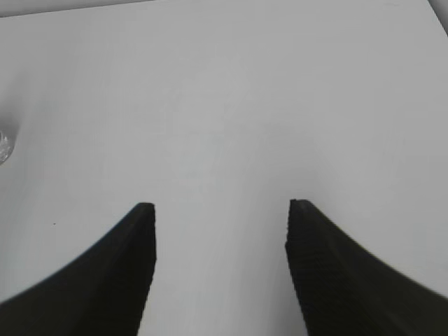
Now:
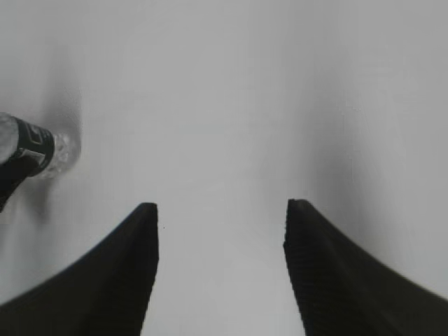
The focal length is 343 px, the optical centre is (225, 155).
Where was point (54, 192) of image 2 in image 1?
[29, 184]
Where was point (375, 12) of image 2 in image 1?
[326, 61]
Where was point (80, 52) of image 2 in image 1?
[81, 75]
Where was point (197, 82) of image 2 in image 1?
[180, 101]
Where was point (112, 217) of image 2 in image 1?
[82, 206]
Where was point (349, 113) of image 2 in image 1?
[306, 129]
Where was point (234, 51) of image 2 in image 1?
[214, 81]
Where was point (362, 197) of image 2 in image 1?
[317, 193]
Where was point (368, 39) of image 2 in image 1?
[321, 79]
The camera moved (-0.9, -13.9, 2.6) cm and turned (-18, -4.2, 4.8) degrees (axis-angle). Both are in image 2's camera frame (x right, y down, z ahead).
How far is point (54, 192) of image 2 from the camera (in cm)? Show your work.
In image 1: (29, 184)
Lens distortion: small
With the camera's turn undone = (29, 184) rotated by (18, 4.2, -4.8) degrees = (57, 91)
Disparity in y = 91 − 192 = -101 px
Pixels from centre = 91 − 155 = -64 px
Depth = (focal length × move down − pixels from centre × move ahead) / disparity = (343 × (-13.9) − (-64) × 2.6) / (-101) = (-4767.7 − (-166.4)) / (-101) = -4601.3 / (-101) = 45.6 cm
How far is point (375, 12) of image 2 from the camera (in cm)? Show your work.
In image 1: (326, 61)
Lens distortion: small
With the camera's turn undone = (326, 61) rotated by (18, 4.2, -4.8) degrees = (358, -87)
Disparity in y = -87 − 12 = -99 px
Pixels from centre = -87 − 155 = -242 px
Depth = (focal length × move down − pixels from centre × move ahead) / disparity = (343 × (-13.9) − (-242) × 2.6) / (-99) = (-4767.7 − (-629.2)) / (-99) = -4138.5 / (-99) = 41.8 cm
